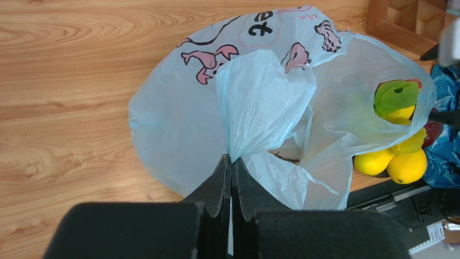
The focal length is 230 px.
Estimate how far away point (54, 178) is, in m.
0.338
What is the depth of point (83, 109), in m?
0.356
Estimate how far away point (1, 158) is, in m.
0.323
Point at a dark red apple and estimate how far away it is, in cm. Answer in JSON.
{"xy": [432, 130], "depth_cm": 44.9}
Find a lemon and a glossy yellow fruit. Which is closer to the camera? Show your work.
Lemon: at (403, 113), depth ~ 35.1 cm
Glossy yellow fruit: at (406, 168), depth ~ 42.9 cm
Depths: 35.1 < 42.9
Closer to the camera: lemon
